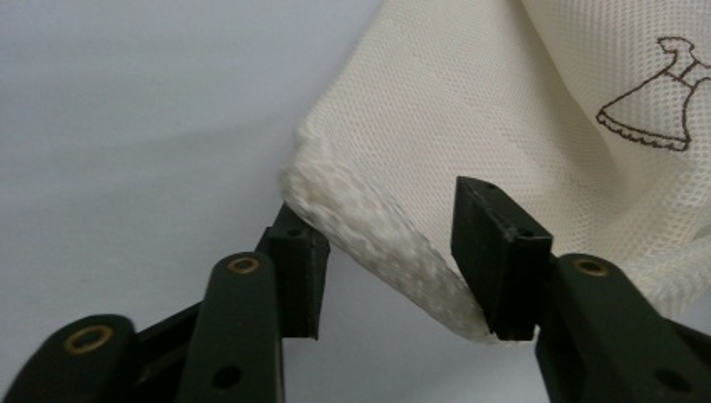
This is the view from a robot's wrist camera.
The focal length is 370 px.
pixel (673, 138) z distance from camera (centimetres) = 18.2
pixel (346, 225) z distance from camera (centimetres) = 9.0
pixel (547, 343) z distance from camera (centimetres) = 7.2
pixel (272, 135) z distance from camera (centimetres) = 16.7
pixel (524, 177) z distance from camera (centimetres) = 20.9
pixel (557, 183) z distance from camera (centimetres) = 21.5
